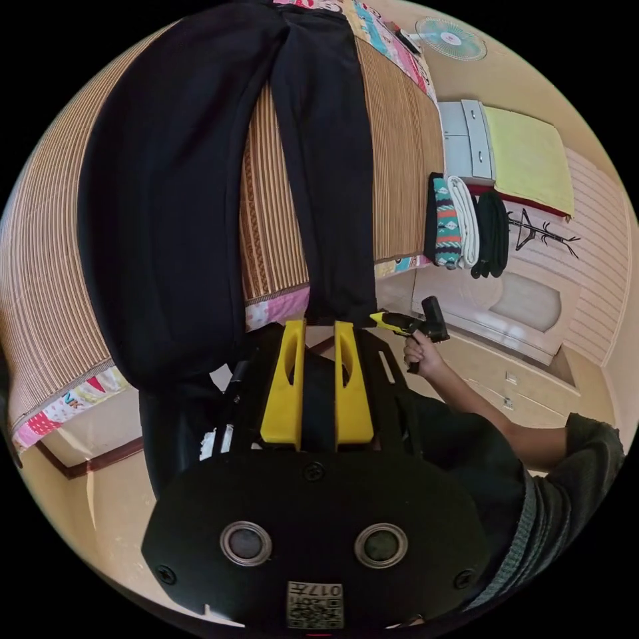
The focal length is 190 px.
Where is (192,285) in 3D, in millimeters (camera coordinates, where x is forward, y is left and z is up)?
(162, 136, 41)

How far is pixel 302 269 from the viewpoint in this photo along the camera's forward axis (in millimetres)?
267

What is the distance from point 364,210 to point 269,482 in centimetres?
38.5

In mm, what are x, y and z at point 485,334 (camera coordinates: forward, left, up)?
(1713, -1907, -101)

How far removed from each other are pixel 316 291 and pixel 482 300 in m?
2.17

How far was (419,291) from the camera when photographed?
6.661 ft

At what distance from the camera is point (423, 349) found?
38.3 centimetres

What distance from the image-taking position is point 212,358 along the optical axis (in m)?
0.22

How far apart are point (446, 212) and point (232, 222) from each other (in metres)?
0.64

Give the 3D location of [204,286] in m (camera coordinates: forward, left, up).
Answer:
(0.170, 0.126, 0.041)

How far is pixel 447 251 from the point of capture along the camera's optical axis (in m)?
0.51

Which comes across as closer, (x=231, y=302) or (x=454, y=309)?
(x=231, y=302)

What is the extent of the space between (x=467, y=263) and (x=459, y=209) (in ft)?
0.60

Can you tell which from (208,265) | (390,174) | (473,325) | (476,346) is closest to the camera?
(208,265)

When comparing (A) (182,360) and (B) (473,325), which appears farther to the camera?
(B) (473,325)

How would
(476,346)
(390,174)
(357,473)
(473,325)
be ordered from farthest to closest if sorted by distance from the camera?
(473,325) → (476,346) → (390,174) → (357,473)

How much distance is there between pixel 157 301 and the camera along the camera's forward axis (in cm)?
14.1

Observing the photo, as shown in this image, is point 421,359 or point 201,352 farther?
point 421,359

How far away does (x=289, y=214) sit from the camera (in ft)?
0.74

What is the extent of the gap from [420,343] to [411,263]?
28.7 centimetres

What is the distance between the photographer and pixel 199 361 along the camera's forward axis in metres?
0.20

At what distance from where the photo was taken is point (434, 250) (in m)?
0.56
